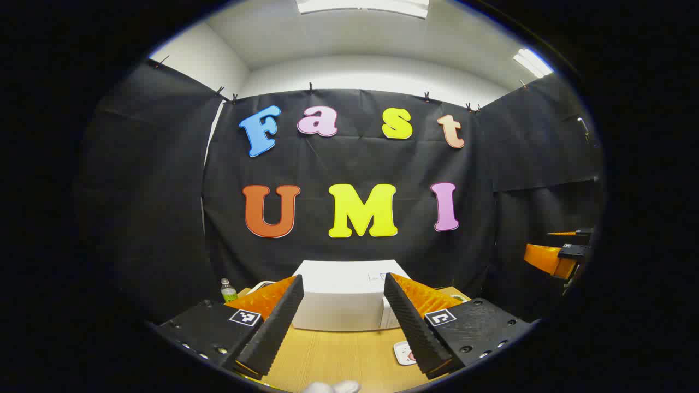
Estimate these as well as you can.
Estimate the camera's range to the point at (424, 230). ~83.3 cm
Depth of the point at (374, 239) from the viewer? ~83.0 cm
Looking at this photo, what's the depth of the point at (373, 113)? ~89.2 cm
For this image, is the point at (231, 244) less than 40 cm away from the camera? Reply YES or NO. NO
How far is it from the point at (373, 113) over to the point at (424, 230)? ~78.8 cm
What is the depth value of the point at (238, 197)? ~76.0 cm
